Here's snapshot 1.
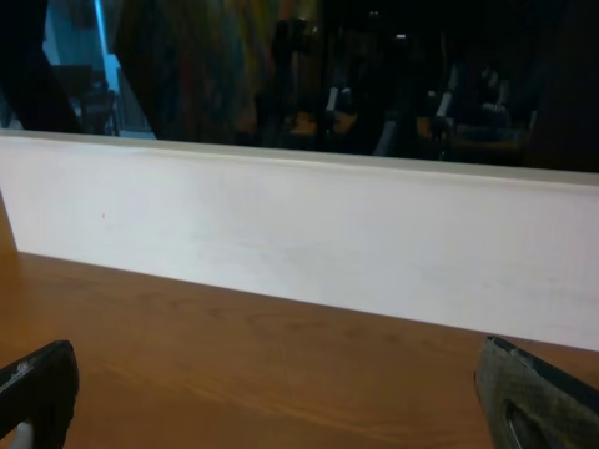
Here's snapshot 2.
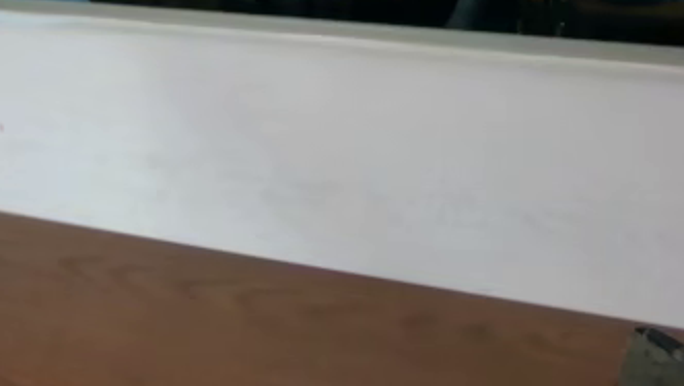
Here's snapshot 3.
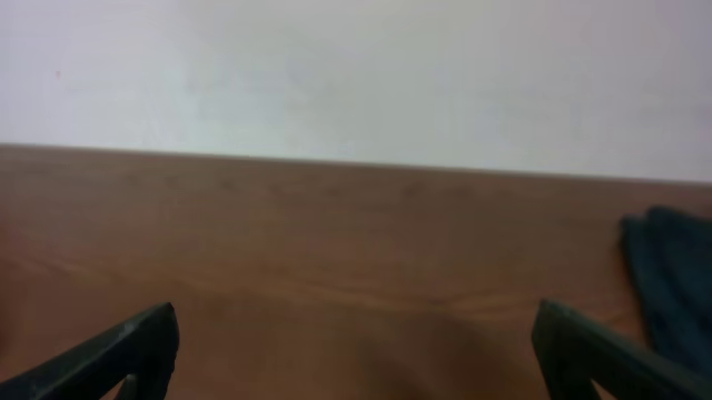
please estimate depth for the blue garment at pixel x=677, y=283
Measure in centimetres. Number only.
39.9

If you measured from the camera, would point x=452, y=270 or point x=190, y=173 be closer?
point x=452, y=270

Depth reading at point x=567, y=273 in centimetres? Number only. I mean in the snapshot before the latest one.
97.7

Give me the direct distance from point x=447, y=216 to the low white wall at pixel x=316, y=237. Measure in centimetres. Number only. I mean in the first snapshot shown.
29.1

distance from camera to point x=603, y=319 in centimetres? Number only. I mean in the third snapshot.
39.9

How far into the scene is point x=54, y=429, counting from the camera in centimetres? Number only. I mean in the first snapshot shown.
8.3

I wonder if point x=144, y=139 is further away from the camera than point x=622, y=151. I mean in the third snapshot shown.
yes

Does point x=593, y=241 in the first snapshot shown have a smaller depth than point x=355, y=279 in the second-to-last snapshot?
yes

